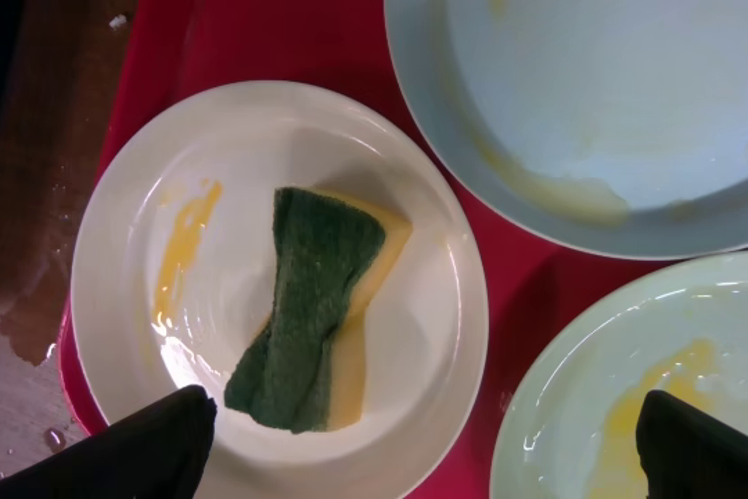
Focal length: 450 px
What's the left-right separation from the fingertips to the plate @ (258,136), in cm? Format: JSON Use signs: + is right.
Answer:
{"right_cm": -7.5}
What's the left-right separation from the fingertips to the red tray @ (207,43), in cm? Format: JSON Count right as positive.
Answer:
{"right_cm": -10.2}
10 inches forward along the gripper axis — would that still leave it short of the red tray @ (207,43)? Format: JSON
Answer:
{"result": false}
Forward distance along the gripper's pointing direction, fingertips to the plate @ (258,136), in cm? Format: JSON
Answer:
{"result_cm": 13.3}
